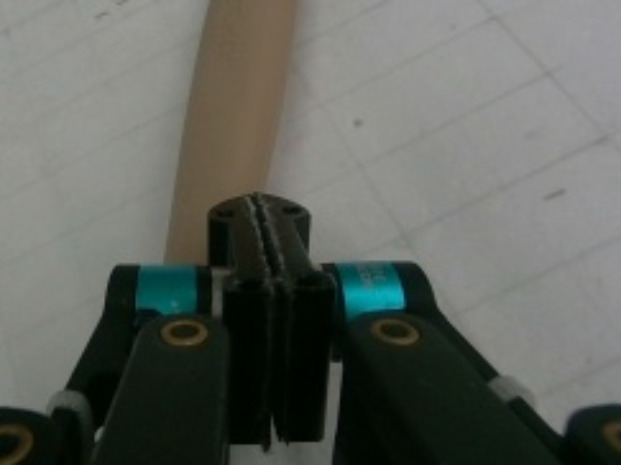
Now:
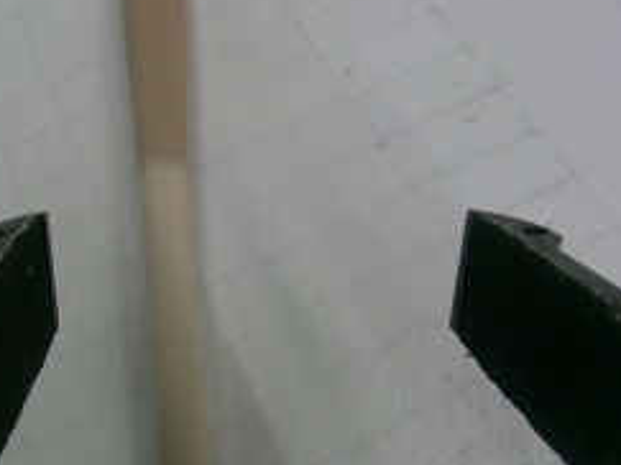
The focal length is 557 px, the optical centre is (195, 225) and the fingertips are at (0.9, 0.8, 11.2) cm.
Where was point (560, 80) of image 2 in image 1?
out of view
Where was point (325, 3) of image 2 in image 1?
[328, 21]
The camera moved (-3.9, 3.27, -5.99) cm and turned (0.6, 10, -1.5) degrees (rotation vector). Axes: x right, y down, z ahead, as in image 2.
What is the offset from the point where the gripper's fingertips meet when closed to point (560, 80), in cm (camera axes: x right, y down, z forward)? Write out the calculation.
Same point in image 1: out of view, so can't triangulate
Depth ≈ 19.1 cm
Right of the camera ≈ 12.7 cm
Down from the camera ≈ -5.0 cm
Offset = (right, down, depth) - fingertips = (12.7, -5.0, 19.1) - (0.9, 0.8, 11.2) = (11.8, -5.8, 7.9) cm
Between the fingers? no
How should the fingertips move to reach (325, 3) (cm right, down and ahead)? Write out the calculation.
Same point in image 1: (328, 21)
Lens distortion: small
With the camera's turn undone = (328, 21) rotated by (-0.6, -10, 1.5) degrees = (233, 35)
Shift in x = 233 - 325 = -92 px
Pixels from centre = 233 - 195 = 38 px
Depth = (focal length × move right - pixels from centre × move ahead) / shift = (557 × (-3.9) - 38 × (-5.99)) / (-92) = (-2172.3 - (-227.62)) / (-92) = -1944.68 / (-92) = 21.1 cm
Right of the camera = (x - centre x) × depth / focal length = (325 - 195) × 21.1 / 557 = 4.9 cm
Down from the camera = (y - centre y) × depth / focal length = (3 - 225) × 21.1 / 557 = -8.4 cm
Offset = (right, down, depth) - fingertips = (4.9, -8.4, 21.1) - (0.9, 0.8, 11.2) = (4.0, -9.2, 9.9) cm
Between the fingers? no
